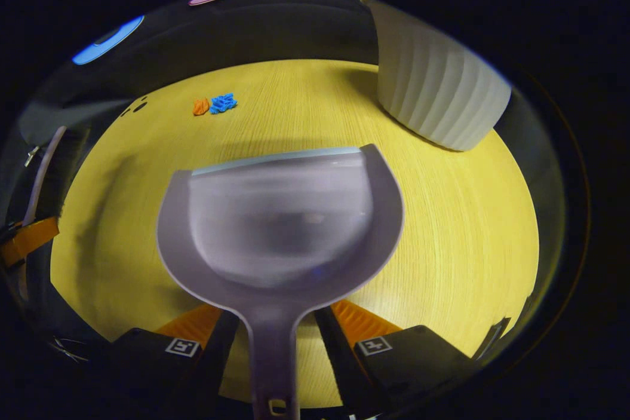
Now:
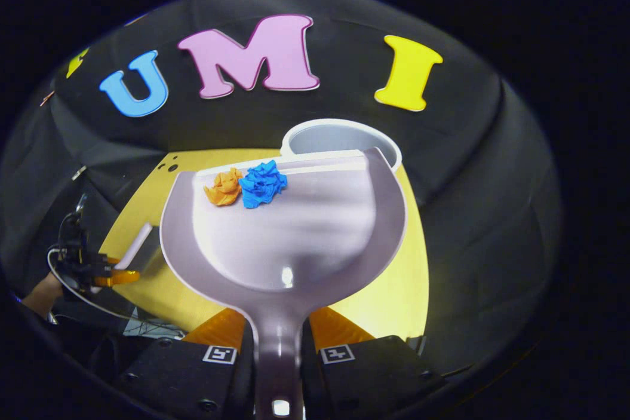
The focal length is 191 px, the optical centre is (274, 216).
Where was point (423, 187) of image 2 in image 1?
hidden
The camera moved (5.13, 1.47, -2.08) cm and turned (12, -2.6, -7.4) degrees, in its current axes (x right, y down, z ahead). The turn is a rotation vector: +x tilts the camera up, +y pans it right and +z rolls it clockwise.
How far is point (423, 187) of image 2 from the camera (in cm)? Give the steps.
Match in image 1: hidden, so can't triangulate
Estimated depth ≈ 48.2 cm
